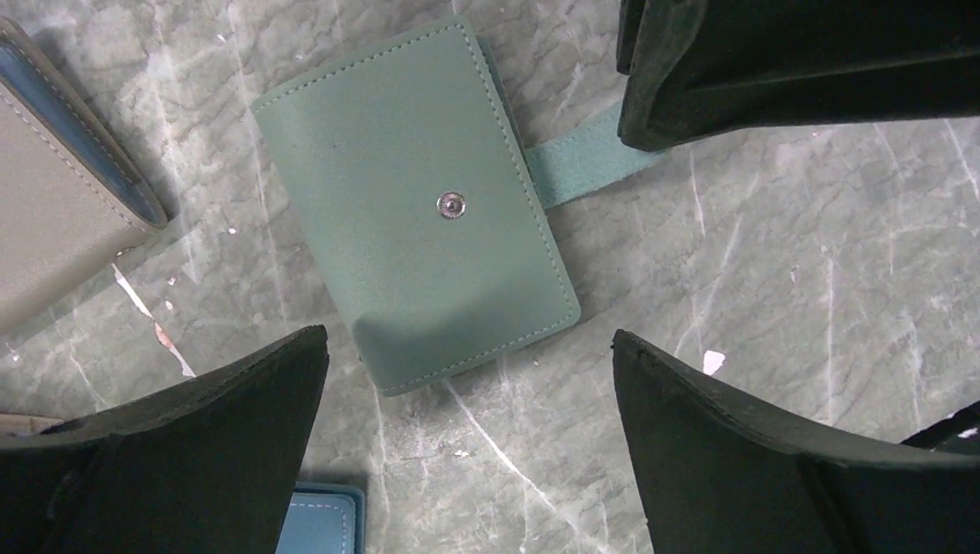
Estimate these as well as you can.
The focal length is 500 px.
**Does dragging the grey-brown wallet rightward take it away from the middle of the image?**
no

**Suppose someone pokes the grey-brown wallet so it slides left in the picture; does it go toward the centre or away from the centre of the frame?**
away from the centre

